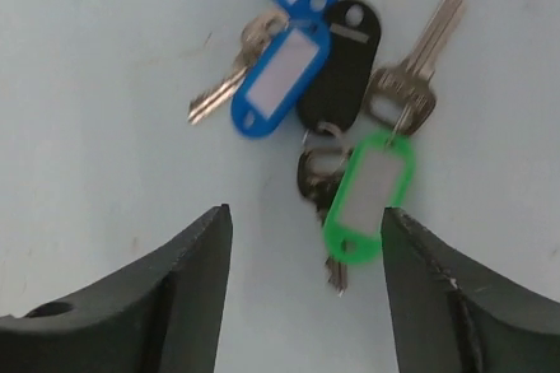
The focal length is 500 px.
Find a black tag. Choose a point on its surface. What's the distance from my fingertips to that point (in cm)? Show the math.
Where the fingertips would meet: pixel (305, 220), depth ≈ 14.9 cm
Black tag: pixel (342, 65), depth ≈ 17.6 cm
Ahead = object depth - fingertip depth = 17.6 - 14.9 = 2.7 cm
Right of the fingertips ≈ 1.3 cm
Down from the fingertips ≈ -5.2 cm
Straight-line distance = √(ahead² + right² + down²) = √(2.7² + 1.3² + (-5.2)²) = 6.0 cm
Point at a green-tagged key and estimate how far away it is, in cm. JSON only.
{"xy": [366, 194], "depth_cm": 17.9}
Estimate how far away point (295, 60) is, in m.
0.177
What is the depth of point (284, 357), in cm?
18.9
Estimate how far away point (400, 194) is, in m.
0.177
